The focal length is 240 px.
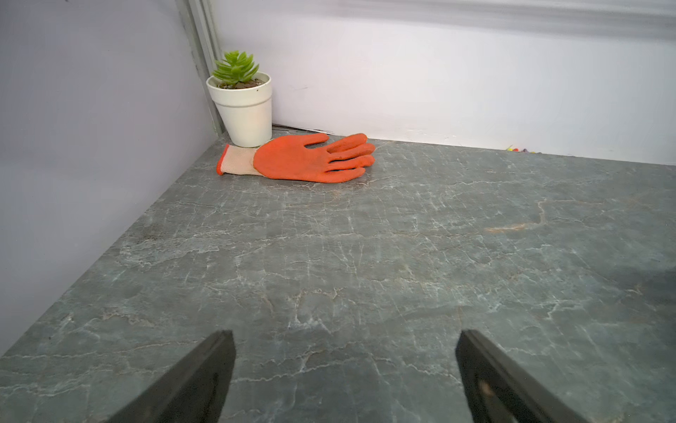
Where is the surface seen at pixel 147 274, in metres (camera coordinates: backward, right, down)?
(-0.231, -0.188, 0.060)

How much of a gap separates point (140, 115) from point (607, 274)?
21.89 inches

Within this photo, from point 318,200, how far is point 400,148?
0.19 m

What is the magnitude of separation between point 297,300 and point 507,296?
0.20m

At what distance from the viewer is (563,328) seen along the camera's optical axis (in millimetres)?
203

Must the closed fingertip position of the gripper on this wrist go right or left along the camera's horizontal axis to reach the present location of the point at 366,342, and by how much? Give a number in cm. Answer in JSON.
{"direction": "right", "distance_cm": 2.2}

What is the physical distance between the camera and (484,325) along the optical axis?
20.4cm

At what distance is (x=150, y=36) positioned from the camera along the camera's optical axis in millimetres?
303

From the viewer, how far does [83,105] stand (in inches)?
9.37

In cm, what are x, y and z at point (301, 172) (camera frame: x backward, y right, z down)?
(-34.0, -5.3, -4.8)

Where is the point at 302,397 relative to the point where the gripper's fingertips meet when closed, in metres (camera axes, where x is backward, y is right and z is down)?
(-0.070, -0.026, 0.073)

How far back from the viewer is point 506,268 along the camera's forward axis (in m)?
0.25

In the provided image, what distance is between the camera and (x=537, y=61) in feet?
1.19

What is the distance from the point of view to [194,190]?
322 millimetres

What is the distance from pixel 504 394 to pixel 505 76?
45.6 cm

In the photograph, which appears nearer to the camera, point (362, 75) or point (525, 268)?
point (525, 268)

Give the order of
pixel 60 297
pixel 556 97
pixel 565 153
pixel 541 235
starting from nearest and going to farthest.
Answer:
pixel 60 297 < pixel 541 235 < pixel 556 97 < pixel 565 153

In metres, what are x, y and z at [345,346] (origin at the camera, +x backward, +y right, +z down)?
(-0.190, 0.005, 0.103)

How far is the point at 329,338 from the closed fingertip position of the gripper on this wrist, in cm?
11.0

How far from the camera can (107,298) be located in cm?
21.3

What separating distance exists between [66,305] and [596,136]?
757 millimetres

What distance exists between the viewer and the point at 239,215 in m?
0.29

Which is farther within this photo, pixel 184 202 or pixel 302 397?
pixel 184 202

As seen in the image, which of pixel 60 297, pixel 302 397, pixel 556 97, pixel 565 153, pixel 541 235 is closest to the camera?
pixel 302 397

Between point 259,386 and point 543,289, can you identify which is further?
point 543,289

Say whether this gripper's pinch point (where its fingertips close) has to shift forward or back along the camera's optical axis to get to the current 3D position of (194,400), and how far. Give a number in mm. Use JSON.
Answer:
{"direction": "back", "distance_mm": 30}

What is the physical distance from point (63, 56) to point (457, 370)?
0.43m
